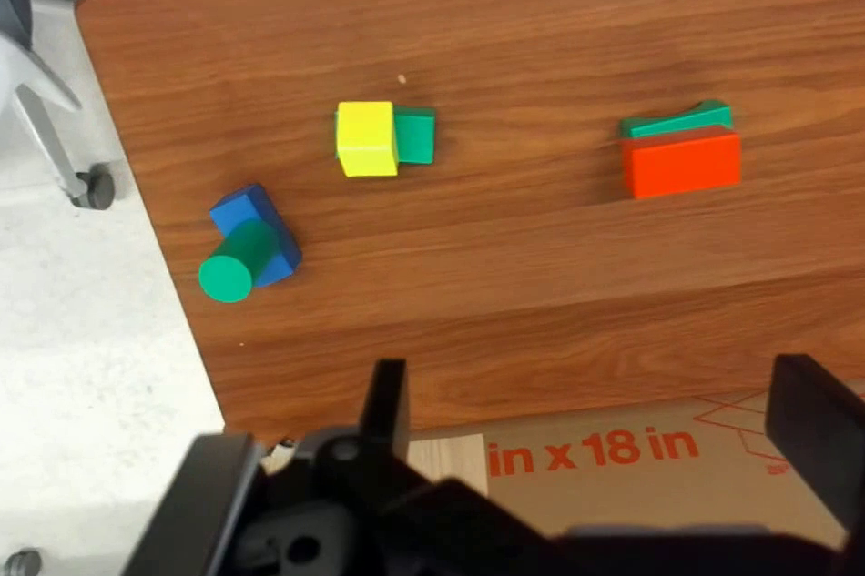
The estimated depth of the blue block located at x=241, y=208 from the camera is 16.4 inches.
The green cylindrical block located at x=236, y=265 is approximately 1.1 inches in width.
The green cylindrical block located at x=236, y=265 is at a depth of 14.4 inches.
